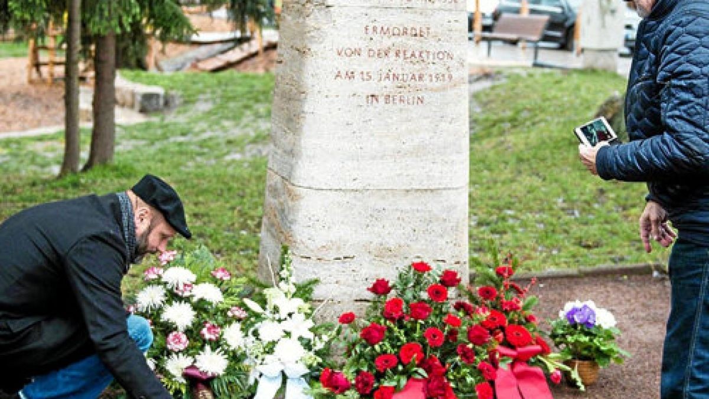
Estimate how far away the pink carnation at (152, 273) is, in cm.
459.8
